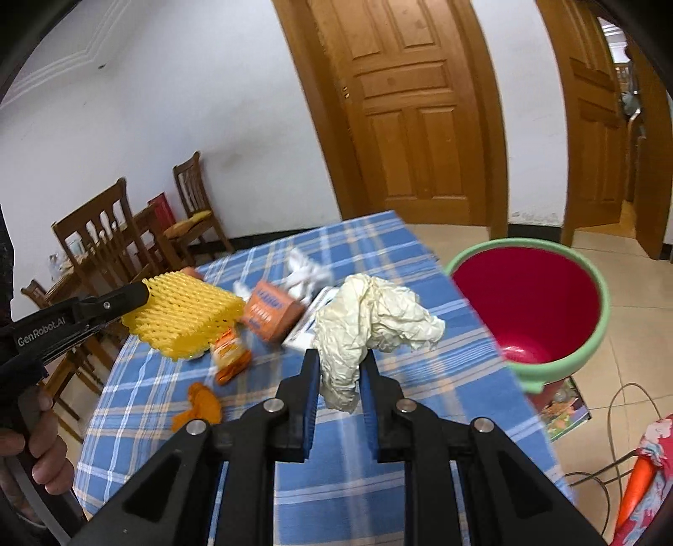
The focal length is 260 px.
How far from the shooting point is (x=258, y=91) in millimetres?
1129

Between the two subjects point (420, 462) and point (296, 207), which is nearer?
point (420, 462)

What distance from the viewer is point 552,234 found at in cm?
103.2

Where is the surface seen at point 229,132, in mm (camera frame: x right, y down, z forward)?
(-713, -1060, 1371)

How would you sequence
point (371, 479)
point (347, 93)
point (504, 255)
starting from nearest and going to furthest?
point (371, 479) → point (504, 255) → point (347, 93)

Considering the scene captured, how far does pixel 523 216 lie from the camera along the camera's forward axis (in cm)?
107.2

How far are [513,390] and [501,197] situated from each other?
49.92 inches

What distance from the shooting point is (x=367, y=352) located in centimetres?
11.3

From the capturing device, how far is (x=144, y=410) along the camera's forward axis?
0.24 m

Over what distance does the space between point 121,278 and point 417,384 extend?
122.2cm

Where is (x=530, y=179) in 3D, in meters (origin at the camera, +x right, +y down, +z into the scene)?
(0.968, -0.566, 0.929)

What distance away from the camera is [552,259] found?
298 mm

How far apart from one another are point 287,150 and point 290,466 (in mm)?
1565

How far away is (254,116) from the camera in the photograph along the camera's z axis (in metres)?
1.25

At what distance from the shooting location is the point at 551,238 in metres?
1.05

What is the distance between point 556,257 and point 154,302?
0.50 m

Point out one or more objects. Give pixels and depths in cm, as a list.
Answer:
- crumpled cream paper wad (370, 319): 11.0 cm

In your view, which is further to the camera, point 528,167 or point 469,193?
point 469,193
